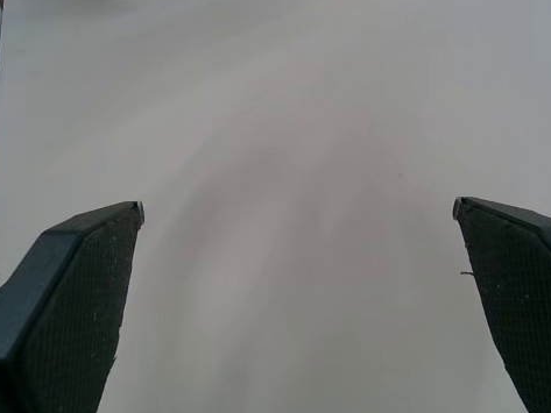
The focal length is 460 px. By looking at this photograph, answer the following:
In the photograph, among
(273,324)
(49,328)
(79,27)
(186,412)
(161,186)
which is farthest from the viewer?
(79,27)

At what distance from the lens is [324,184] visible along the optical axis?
0.169m

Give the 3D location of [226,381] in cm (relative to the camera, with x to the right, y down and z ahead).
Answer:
(-1.2, 4.3, 11.5)

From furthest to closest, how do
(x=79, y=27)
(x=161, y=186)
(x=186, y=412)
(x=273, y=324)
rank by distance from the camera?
(x=79, y=27)
(x=161, y=186)
(x=273, y=324)
(x=186, y=412)

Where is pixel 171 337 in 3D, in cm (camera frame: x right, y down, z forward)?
(-2.7, 3.4, 12.1)

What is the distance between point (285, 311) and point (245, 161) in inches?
2.60

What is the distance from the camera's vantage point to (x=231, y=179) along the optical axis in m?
0.170

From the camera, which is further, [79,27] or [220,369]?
[79,27]

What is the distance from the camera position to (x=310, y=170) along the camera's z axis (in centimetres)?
17.4

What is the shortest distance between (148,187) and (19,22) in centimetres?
15.2

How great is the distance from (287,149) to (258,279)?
0.062 m

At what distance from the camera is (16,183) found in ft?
0.538

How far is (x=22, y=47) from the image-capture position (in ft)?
0.744

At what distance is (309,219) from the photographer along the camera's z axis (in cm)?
15.8

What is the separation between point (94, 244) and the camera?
0.077 meters

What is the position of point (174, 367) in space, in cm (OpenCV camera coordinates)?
(-2.5, 3.9, 11.4)

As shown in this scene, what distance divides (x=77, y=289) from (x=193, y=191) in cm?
9.6

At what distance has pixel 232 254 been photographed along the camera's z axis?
0.481 ft

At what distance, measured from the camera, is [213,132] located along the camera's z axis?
0.188 metres

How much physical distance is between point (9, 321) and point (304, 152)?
13.5 centimetres

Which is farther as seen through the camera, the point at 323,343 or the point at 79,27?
the point at 79,27

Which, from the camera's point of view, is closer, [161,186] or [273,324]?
[273,324]

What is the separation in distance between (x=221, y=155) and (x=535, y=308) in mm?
127
